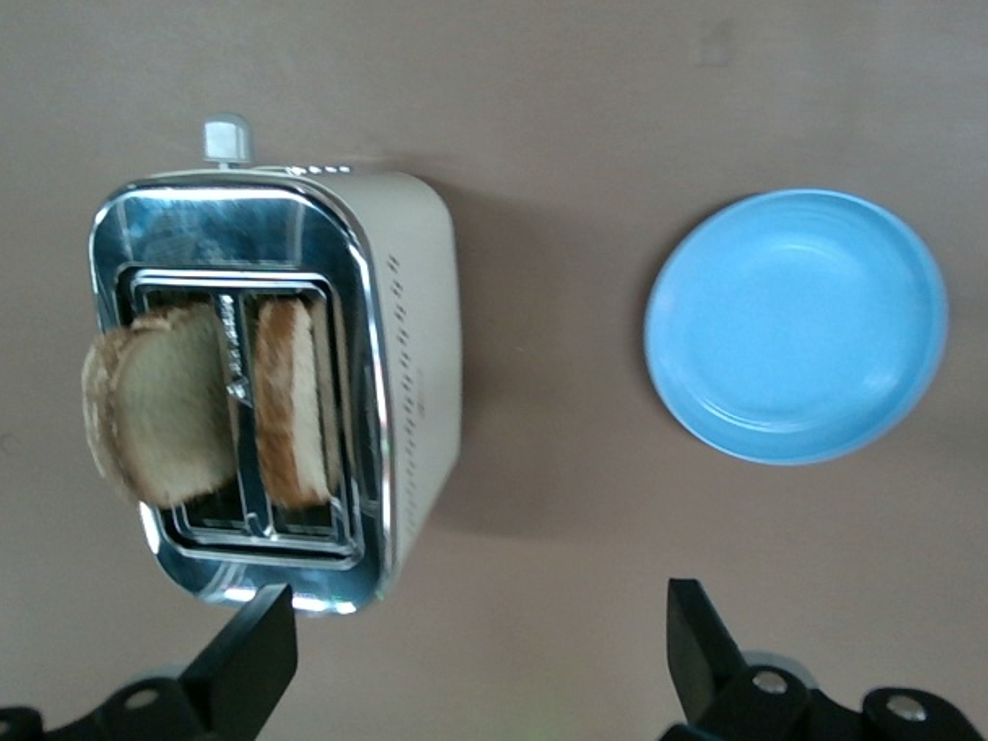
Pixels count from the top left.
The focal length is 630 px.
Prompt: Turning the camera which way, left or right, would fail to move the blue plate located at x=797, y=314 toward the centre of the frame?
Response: left

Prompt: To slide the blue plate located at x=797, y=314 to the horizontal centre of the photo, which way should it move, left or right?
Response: left

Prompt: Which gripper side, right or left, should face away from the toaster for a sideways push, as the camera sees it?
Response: right

